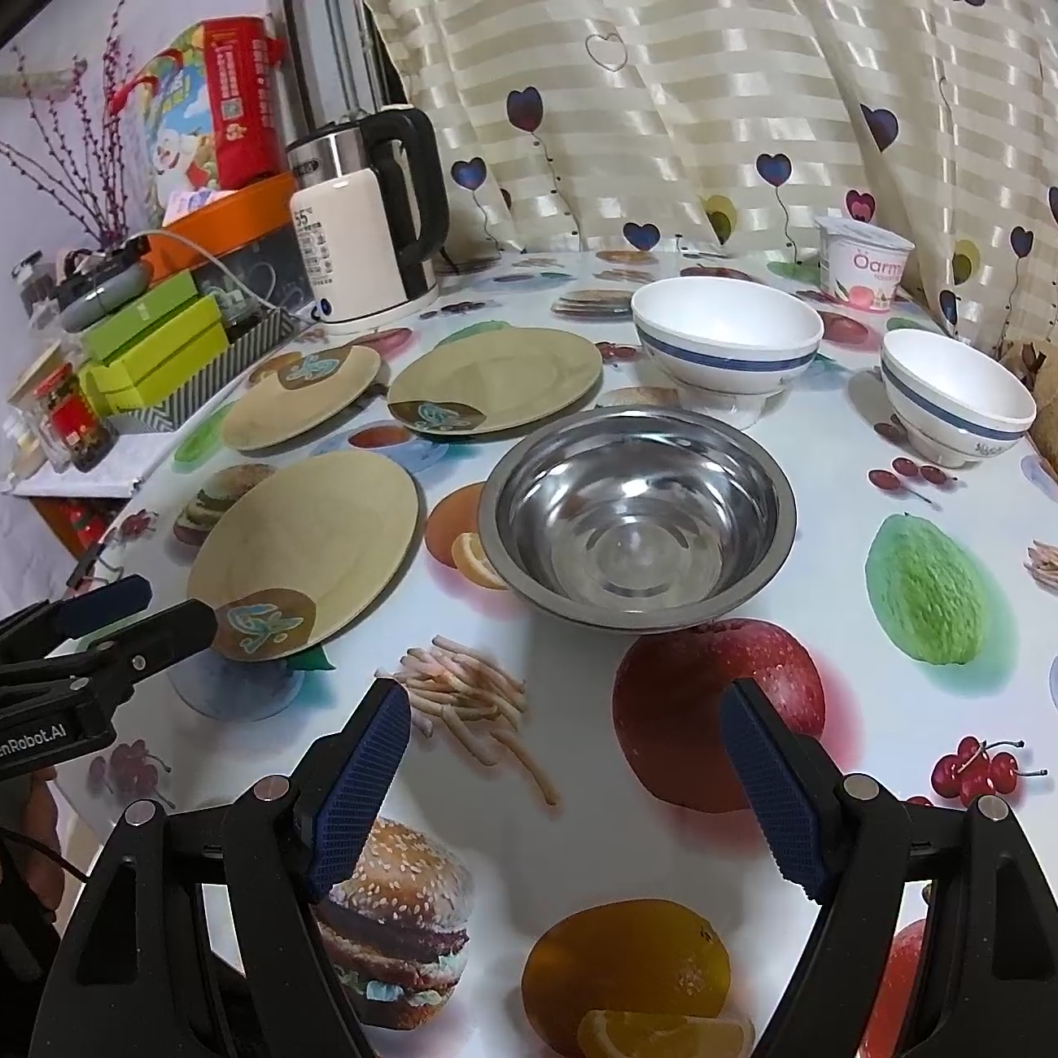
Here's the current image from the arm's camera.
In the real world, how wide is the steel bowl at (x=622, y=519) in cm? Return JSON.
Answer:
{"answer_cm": 12.8}
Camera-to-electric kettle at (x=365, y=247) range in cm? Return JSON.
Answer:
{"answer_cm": 41.6}
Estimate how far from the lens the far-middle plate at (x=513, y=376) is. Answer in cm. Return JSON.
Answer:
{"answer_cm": 33.9}
